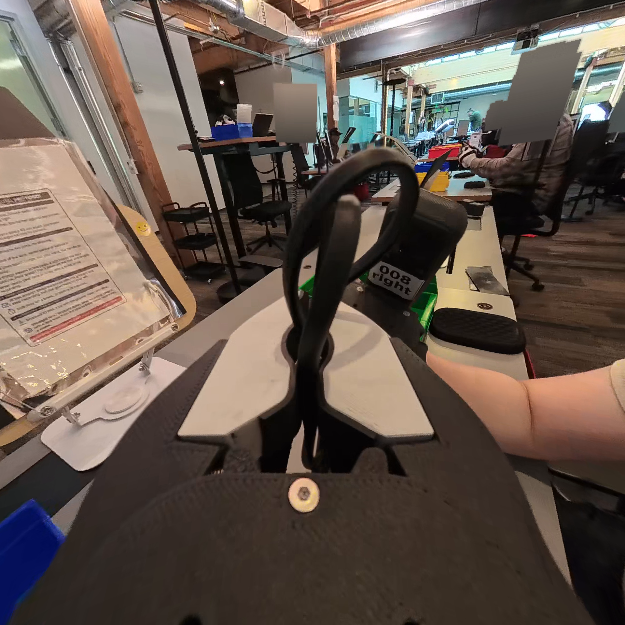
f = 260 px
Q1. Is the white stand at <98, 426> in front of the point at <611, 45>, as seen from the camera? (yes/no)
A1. yes

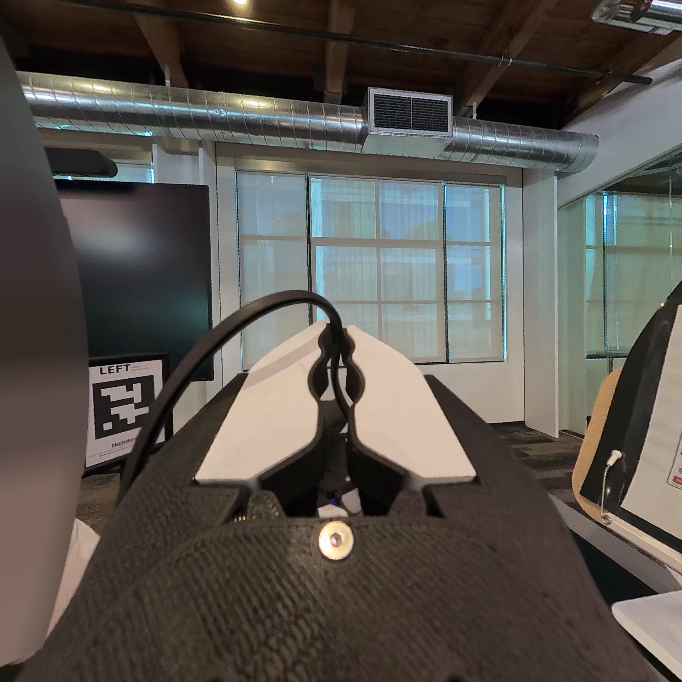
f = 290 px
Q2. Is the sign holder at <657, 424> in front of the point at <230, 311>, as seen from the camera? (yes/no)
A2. yes

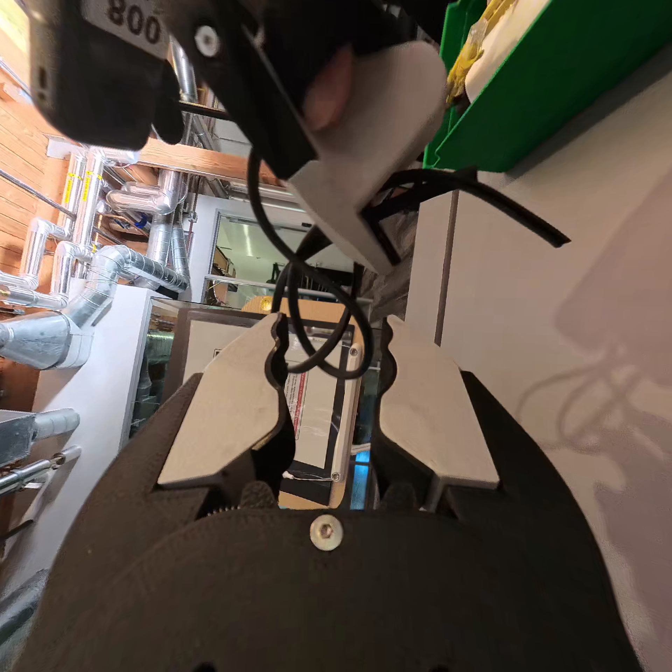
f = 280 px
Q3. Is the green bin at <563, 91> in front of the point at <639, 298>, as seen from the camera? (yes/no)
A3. no

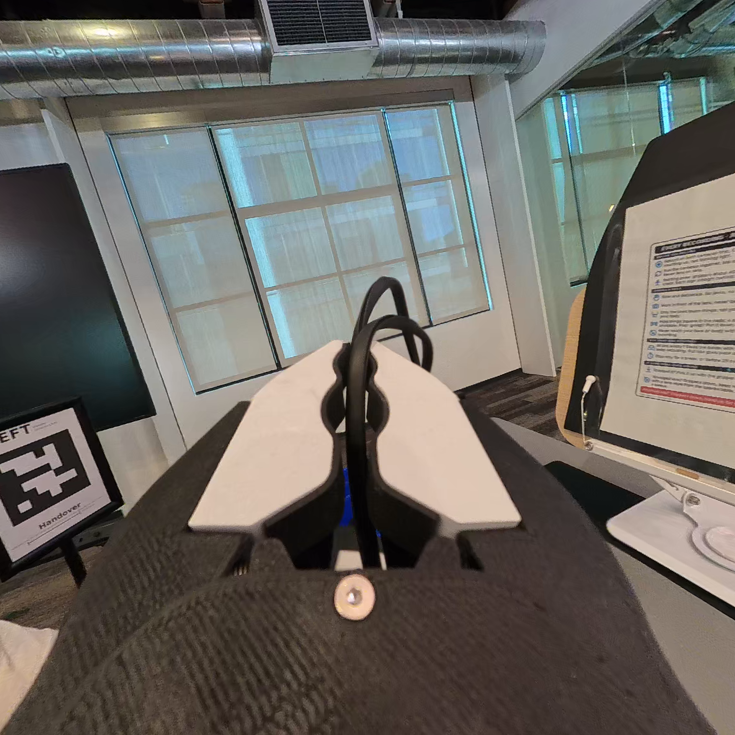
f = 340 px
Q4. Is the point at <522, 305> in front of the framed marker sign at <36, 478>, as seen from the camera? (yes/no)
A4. no

